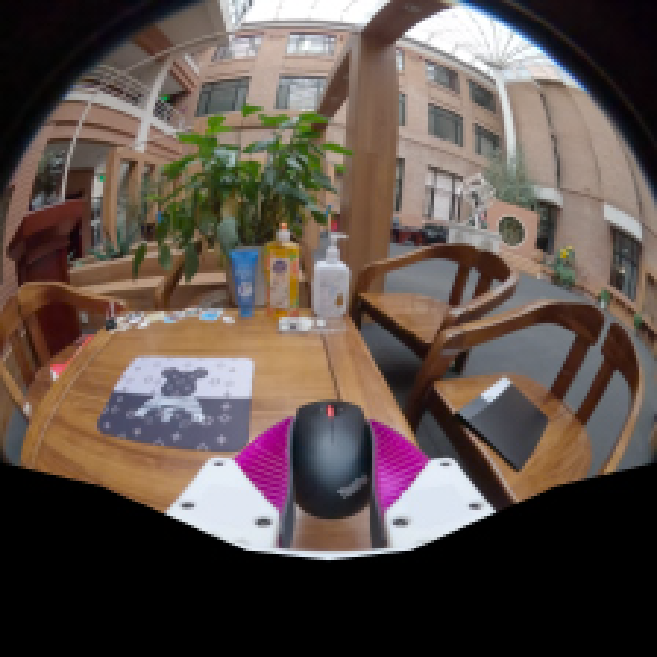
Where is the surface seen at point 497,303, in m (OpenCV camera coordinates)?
(0.672, -0.097, 0.863)

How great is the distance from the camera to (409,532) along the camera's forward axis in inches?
2.38

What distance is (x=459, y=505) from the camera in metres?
0.07

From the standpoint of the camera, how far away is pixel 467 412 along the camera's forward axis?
53.7cm

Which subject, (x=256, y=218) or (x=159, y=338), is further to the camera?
(x=256, y=218)

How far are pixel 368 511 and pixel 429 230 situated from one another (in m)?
6.85

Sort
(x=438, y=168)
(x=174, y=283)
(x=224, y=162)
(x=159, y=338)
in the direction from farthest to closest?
(x=438, y=168)
(x=174, y=283)
(x=224, y=162)
(x=159, y=338)

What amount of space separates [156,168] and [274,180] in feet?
21.38

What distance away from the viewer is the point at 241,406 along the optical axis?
13.24 inches

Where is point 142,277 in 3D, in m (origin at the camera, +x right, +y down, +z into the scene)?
(-1.732, -0.470, 1.876)

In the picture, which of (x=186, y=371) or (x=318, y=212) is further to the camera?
(x=318, y=212)

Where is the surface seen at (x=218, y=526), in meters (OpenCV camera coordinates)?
(-0.037, 0.067, 0.059)

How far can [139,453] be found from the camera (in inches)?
8.84

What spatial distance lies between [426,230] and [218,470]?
6913 mm

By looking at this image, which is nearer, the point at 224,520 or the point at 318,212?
the point at 224,520

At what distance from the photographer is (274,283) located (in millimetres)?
577

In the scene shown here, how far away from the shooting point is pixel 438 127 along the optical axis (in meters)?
5.28

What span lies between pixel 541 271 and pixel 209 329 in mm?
7908

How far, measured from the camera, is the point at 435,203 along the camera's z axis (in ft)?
21.25

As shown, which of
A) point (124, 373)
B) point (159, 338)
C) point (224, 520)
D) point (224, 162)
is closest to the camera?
point (224, 520)

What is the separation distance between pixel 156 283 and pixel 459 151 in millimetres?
8427

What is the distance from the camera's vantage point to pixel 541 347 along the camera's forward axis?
1.88 metres

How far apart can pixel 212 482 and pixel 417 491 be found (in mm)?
84
